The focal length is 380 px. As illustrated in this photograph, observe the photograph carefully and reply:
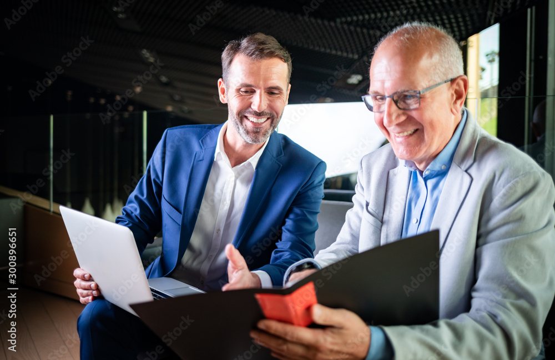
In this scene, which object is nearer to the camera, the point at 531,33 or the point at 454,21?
the point at 531,33

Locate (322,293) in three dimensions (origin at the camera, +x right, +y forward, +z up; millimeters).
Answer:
(94, 793, -235)

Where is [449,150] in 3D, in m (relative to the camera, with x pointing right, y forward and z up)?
(0.55, 1.23, 0.10)

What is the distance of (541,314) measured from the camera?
973mm

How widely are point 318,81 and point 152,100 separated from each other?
4405 millimetres

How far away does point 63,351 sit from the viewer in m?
2.63

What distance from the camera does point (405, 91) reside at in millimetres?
1157

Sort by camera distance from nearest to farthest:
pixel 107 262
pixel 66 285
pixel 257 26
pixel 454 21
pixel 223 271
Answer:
pixel 107 262 → pixel 223 271 → pixel 66 285 → pixel 454 21 → pixel 257 26

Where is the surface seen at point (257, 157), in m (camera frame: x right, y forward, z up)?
(-0.10, 1.86, 0.11)

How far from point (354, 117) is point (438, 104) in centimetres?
136

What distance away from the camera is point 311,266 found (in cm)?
123

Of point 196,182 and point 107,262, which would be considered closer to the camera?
point 107,262

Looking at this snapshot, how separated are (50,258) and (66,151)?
1199 mm

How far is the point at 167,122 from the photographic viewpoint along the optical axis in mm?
3666

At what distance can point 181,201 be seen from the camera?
5.93ft

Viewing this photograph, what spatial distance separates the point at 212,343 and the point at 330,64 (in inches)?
219

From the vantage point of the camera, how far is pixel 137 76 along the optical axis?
7.97 m

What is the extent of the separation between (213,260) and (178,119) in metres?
2.00

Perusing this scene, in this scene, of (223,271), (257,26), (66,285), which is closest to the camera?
(223,271)

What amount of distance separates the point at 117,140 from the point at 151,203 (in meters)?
2.50

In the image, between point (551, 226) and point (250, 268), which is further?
point (250, 268)

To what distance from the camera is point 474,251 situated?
108cm

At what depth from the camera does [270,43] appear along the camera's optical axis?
1803 mm
